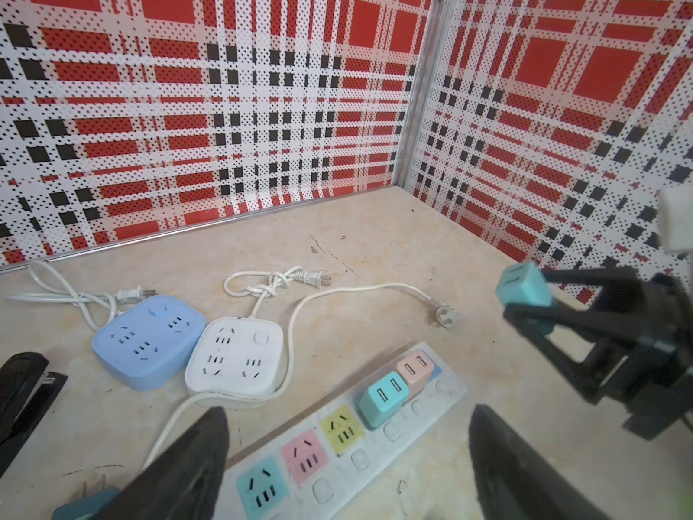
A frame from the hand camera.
(1) Distance from pixel [84, 289] to pixel [205, 178]? (in millimetres) Tell me briefly.
Solution: Just about 270 millimetres.
(2) What distance is there between pixel [292, 191] and pixel [31, 231]? (in millimetres) Tell me briefly.
Solution: I get 467 millimetres.
(3) Could you estimate how far pixel [31, 231] is from the camera? (in millimetres) Tell me briefly.
Solution: Pixel [31, 231] sits about 467 millimetres away.
(4) So how far away from us is pixel [292, 191] in this picture? (in millimetres) Tell me briefly.
Solution: About 732 millimetres from the camera.
